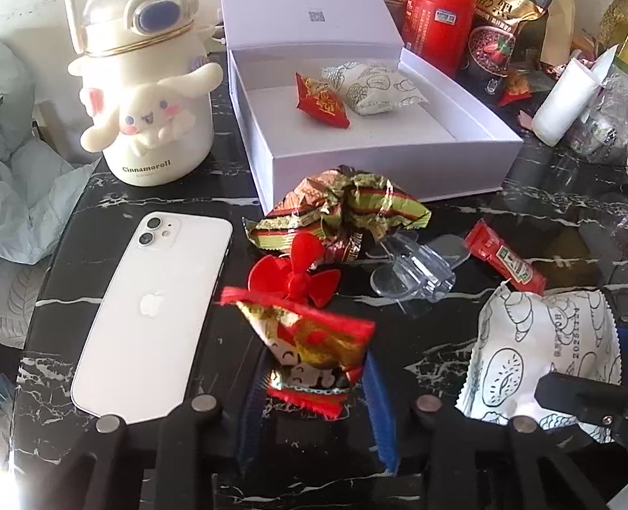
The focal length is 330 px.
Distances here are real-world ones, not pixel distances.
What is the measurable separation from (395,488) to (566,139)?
521mm

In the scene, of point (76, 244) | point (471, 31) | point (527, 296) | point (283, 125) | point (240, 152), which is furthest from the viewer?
point (471, 31)

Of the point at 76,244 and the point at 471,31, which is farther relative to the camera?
the point at 471,31

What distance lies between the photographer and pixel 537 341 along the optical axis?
0.384 feet

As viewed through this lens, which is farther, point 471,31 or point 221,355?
point 471,31

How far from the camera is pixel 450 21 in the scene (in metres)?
0.341

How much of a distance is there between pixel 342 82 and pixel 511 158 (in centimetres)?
19.4

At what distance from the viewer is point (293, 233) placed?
0.581ft

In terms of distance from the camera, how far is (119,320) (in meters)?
0.165

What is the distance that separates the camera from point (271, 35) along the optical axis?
30.8cm

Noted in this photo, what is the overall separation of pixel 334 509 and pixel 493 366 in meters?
0.103

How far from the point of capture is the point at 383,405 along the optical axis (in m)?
0.081

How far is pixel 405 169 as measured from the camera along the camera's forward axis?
0.217 m

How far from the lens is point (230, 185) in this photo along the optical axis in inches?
9.78

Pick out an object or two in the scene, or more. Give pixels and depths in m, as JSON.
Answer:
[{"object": "open lavender gift box", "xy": [380, 147], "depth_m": 0.194}, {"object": "crumpled foil wrapper", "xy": [342, 210], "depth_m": 0.176}, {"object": "black marble table", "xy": [565, 231], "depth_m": 0.254}, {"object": "red plastic propeller", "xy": [295, 275], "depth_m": 0.169}, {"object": "small red-and-gold candy packet", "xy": [307, 348], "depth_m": 0.108}, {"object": "matching red packet", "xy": [321, 101], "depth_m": 0.283}]

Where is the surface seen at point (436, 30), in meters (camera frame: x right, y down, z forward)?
(0.173, -0.318, 0.357)

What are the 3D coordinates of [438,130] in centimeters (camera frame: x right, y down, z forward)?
(13.8, -13.8, 32.4)

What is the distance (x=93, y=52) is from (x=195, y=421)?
0.710ft
